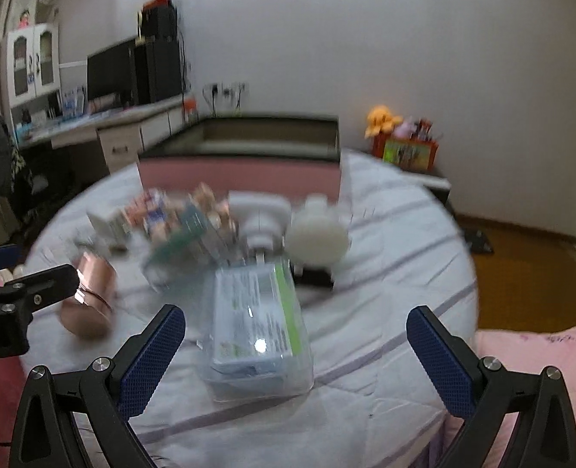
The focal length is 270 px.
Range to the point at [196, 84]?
131.7 cm or so.
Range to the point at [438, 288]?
18.8 cm or so.
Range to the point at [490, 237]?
137.7 cm or so.
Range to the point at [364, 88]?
120.1 cm or so.
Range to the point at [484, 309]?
93.5 cm or so.
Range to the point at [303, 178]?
29.4 cm or so.
